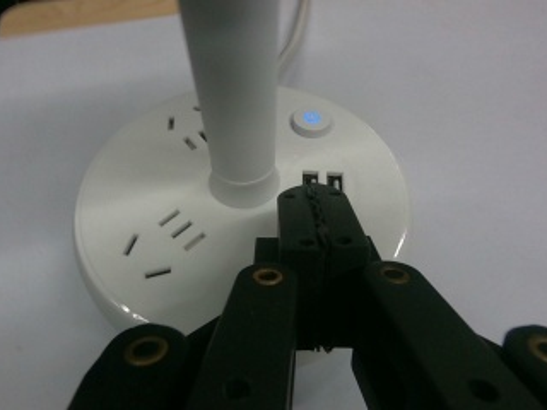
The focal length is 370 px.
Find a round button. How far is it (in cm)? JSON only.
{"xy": [310, 120], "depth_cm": 14.7}
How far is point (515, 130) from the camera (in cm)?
19.2
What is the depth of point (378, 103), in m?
0.20
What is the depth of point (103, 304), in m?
0.11
